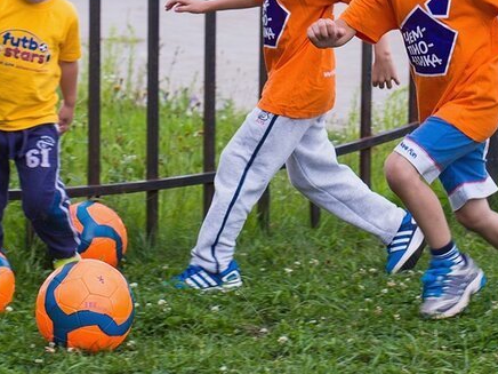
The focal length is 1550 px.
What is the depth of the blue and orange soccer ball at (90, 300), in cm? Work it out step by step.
Opposite edges: (35, 306), (134, 306)
Real size ≈ 26.9 cm
Size in pixels = 134 - 35 = 99 px
Depth = focal length · real size / size in pixels = 1550 · 26.9 / 99 = 421.2 cm
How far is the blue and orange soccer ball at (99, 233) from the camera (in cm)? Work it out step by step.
Opposite edges: (99, 201), (99, 260)
Real size ≈ 19.2 cm
Size in pixels = 260 - 201 = 59 px
Depth = focal length · real size / size in pixels = 1550 · 19.2 / 59 = 504.4 cm
